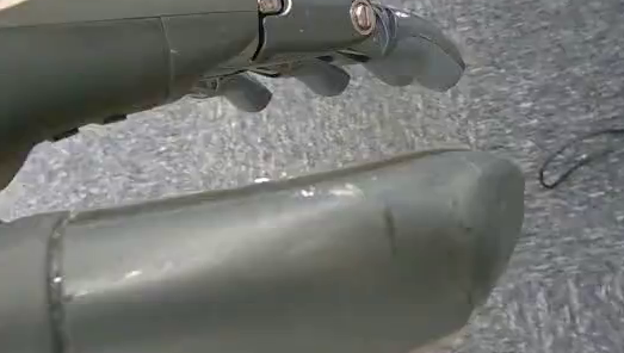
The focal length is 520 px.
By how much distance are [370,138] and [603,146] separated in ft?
0.899

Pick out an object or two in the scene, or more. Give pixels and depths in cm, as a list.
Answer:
- carpet [594,262]: 51.3 cm

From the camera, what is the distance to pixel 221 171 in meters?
0.759

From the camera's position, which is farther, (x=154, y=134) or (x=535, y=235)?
(x=154, y=134)

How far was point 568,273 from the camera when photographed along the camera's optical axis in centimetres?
52.1

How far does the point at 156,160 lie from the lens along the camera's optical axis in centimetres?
81.2

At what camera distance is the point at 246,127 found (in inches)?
30.04

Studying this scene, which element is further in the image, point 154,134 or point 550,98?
point 154,134

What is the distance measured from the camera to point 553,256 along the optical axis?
53.4 centimetres

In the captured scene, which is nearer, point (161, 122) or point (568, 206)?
point (568, 206)

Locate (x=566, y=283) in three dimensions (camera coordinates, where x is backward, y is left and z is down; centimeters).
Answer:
(-52.0, -26.6, 11.2)

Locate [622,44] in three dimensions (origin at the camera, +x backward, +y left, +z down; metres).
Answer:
(-0.573, -0.354, -0.151)

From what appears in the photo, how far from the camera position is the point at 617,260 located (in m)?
0.505

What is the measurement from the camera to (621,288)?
49.5 centimetres

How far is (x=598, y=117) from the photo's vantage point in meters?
0.558

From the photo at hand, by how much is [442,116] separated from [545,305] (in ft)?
0.843

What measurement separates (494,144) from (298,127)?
26.8 centimetres

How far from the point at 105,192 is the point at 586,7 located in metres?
0.730
